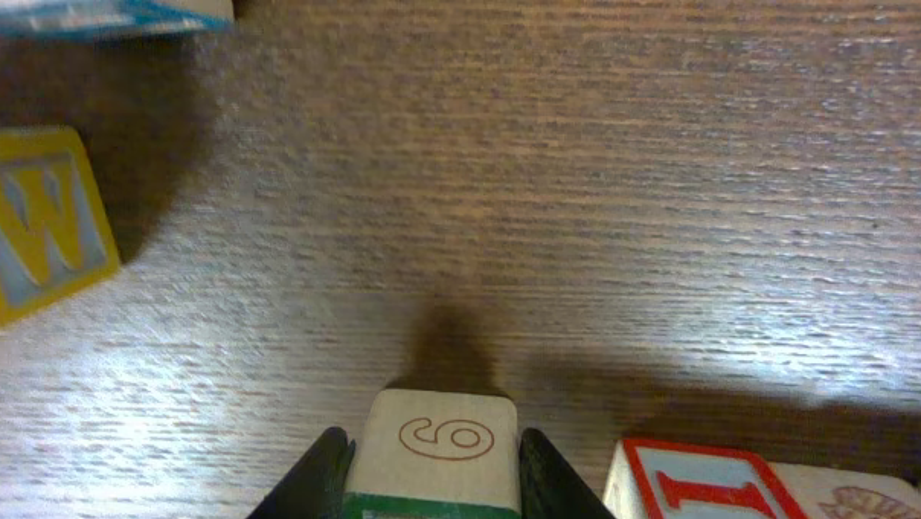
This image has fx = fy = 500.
Input: What's the fingertip-to-target distance if the target is the yellow-faced cube near <29, 237>?
Options: 3.1 inches | 6.5 inches
Output: 3.1 inches
